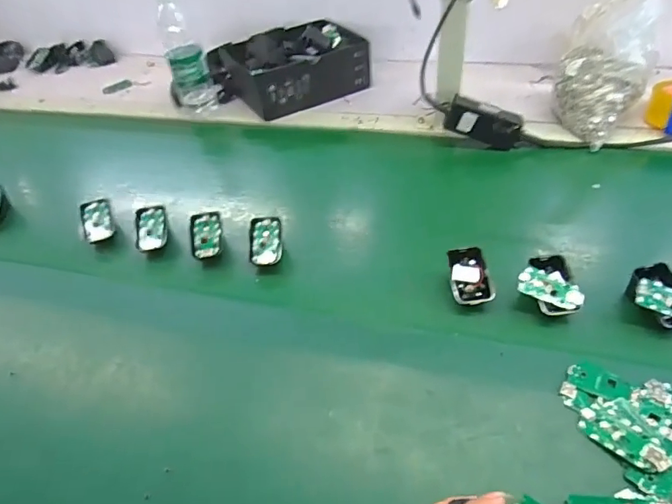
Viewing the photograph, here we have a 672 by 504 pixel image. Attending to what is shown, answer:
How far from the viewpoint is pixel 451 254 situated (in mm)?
552

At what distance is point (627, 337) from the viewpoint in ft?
1.65

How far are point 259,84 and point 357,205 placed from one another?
11.32 inches

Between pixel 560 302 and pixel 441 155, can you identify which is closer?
pixel 560 302

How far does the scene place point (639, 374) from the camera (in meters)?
0.47

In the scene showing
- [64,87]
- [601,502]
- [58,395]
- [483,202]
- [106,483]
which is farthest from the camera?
[64,87]

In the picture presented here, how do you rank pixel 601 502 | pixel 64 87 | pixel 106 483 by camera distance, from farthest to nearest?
pixel 64 87, pixel 106 483, pixel 601 502

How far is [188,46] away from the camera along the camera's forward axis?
0.85 metres

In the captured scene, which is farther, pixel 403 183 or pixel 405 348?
pixel 403 183

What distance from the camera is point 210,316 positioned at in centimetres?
57.3

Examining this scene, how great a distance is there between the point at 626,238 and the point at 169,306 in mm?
683

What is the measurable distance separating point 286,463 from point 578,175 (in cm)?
62.7

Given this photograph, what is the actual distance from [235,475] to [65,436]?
0.18 m

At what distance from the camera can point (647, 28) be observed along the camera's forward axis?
62.1 centimetres

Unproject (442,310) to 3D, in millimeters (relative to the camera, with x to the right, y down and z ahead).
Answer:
(121, 67, 531)

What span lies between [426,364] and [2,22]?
1.50 m

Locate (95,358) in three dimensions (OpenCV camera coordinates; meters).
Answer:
(-0.276, 0.123, 0.534)

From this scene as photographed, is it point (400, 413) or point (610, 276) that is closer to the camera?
point (400, 413)

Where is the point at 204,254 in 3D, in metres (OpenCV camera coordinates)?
(-0.175, 0.003, 0.616)

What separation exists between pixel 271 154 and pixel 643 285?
65.0 centimetres

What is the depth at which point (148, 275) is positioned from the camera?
63.4cm

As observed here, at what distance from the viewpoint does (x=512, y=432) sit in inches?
17.13

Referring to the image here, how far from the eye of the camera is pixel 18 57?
123.7 cm
